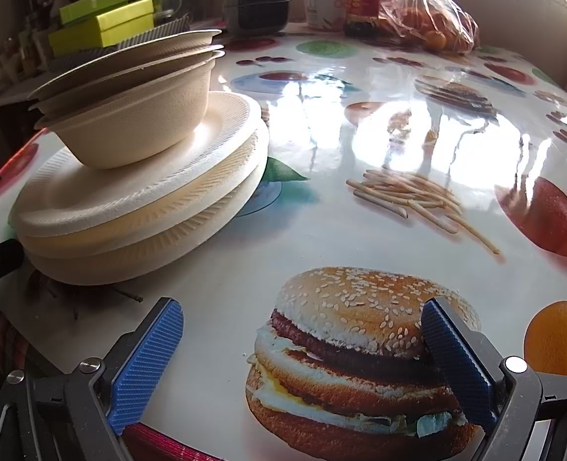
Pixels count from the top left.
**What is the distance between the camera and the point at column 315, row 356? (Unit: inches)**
4.1

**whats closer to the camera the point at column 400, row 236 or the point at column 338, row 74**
point at column 400, row 236

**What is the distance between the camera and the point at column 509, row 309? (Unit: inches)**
4.3

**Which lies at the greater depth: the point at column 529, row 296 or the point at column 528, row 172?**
point at column 528, row 172

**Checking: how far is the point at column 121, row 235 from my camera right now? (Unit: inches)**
4.3

